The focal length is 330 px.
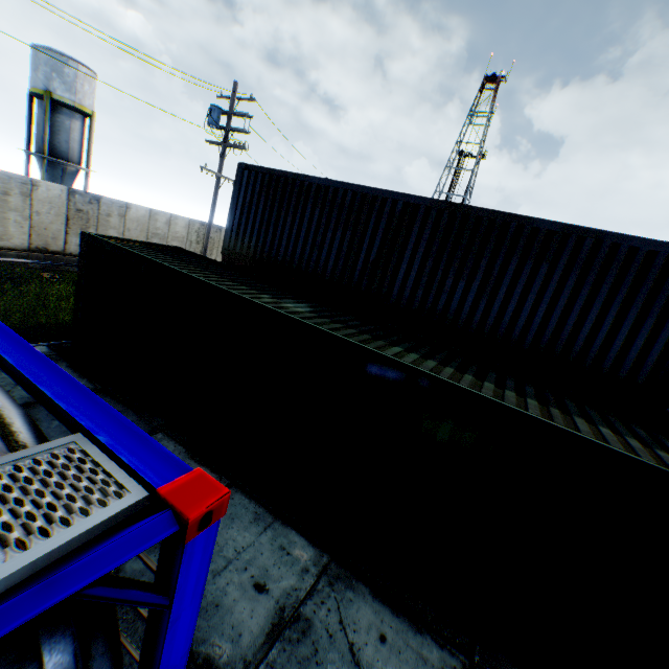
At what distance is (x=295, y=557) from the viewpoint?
4.70 meters

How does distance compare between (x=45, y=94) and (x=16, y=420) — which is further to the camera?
(x=45, y=94)

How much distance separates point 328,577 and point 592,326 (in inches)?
270

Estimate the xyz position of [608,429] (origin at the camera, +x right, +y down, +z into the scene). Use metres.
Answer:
(3.81, 1.31, 4.65)

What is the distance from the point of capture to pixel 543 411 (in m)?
4.59

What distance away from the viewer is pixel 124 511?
4.47 ft

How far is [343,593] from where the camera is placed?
4.40 metres

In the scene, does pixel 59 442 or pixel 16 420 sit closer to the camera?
pixel 59 442

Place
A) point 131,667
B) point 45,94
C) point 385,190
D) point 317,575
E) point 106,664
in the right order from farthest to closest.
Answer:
point 45,94
point 385,190
point 317,575
point 131,667
point 106,664

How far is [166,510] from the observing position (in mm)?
1371

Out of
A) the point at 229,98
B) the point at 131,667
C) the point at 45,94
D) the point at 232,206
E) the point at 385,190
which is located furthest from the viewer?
the point at 45,94

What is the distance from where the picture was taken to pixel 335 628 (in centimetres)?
396

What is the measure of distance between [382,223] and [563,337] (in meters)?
5.00

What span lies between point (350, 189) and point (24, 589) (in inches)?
372

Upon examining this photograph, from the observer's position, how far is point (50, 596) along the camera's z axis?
3.58ft

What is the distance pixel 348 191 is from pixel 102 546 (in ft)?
30.5

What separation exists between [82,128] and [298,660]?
38.6 meters

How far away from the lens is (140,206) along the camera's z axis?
17.1 meters

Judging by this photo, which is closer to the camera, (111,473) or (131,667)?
(111,473)

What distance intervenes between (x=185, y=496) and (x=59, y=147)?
37622 millimetres

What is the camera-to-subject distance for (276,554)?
15.3 ft

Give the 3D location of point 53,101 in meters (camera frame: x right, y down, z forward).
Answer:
(-22.09, -18.31, 26.33)

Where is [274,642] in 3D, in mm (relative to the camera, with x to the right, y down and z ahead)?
(-657, 3367, 3658)
